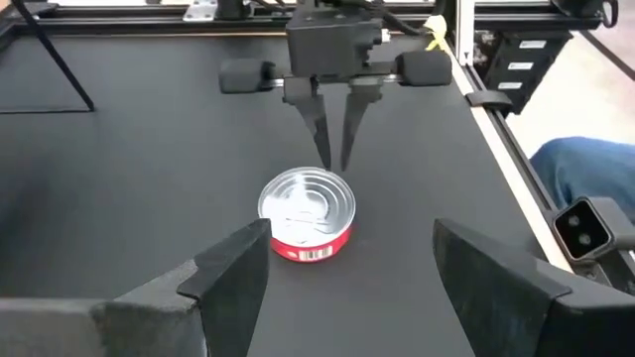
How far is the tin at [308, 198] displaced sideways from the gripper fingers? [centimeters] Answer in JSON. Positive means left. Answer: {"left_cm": 2.2}
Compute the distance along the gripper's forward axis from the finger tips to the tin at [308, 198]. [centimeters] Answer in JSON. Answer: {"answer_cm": 17.8}
